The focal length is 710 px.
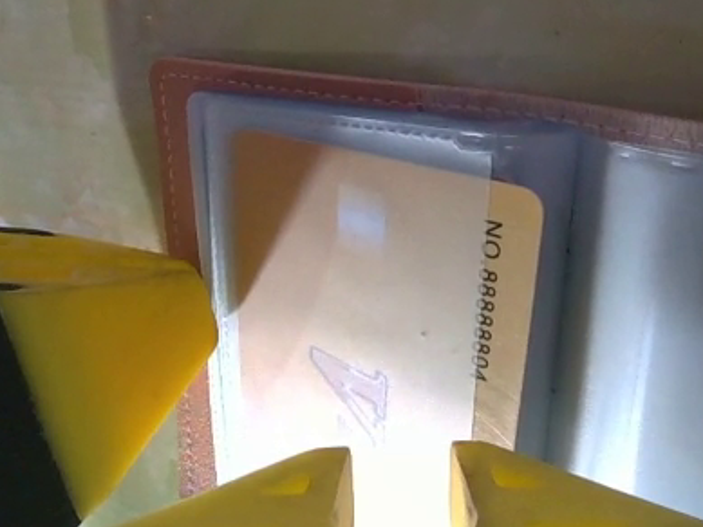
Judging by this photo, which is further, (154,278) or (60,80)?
(60,80)

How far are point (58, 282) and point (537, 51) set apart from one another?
7.7cm

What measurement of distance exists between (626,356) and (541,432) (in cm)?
1.9

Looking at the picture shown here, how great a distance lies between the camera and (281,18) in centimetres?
11.7

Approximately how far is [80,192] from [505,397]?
112 mm

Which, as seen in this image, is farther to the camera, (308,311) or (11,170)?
(11,170)

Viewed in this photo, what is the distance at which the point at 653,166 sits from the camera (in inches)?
3.47

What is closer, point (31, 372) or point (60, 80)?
point (31, 372)

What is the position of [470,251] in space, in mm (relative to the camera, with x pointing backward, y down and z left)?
(-95, -2, -16)

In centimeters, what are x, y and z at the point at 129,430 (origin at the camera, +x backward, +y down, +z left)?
(-11.2, 2.5, 3.4)

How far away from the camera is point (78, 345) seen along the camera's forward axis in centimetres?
10.5

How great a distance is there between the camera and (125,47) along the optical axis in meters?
0.14

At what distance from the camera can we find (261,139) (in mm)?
112

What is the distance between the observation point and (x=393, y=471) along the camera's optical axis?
0.391ft

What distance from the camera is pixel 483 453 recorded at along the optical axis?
8.7cm

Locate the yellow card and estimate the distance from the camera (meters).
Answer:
(384, 293), 0.106 meters

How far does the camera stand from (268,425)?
136mm
